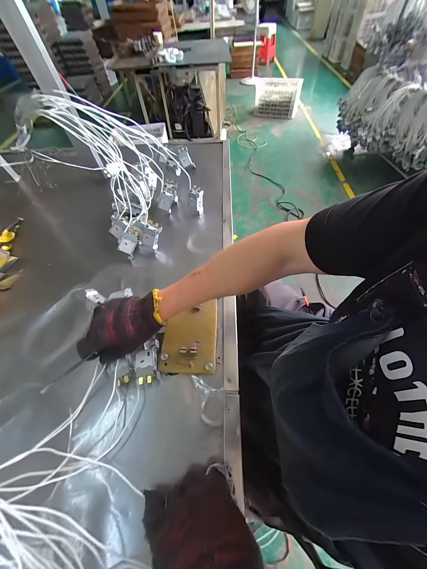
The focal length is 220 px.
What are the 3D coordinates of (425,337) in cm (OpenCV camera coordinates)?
(17.4, 4.3, 17.7)

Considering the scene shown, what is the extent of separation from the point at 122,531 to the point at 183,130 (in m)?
2.546

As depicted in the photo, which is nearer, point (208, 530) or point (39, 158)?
point (208, 530)

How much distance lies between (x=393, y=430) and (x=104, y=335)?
1.161ft

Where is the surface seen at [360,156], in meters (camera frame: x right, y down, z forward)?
(1.314, -1.150, 1.931)

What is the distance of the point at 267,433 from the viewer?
0.381 meters

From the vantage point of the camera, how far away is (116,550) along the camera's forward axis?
0.848ft

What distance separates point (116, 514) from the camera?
0.919 ft

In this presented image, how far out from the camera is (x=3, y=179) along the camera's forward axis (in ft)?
2.462

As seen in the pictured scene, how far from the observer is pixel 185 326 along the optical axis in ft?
1.349

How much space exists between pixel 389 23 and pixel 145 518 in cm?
257.6

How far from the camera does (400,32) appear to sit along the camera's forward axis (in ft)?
4.590

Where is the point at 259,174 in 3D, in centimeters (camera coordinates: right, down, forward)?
(39.7, -95.7, 187.6)

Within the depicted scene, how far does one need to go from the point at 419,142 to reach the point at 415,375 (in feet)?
6.061

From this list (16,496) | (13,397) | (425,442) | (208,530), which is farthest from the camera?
(13,397)

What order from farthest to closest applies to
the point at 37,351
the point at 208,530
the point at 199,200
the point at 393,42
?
the point at 393,42, the point at 199,200, the point at 37,351, the point at 208,530

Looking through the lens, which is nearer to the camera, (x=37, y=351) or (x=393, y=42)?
(x=37, y=351)

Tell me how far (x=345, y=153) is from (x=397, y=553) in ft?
8.149

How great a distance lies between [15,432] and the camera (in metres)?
0.336

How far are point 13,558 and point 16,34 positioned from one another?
0.918 meters

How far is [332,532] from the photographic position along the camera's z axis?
210mm

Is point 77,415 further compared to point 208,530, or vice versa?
point 77,415

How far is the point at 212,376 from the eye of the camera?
371 millimetres
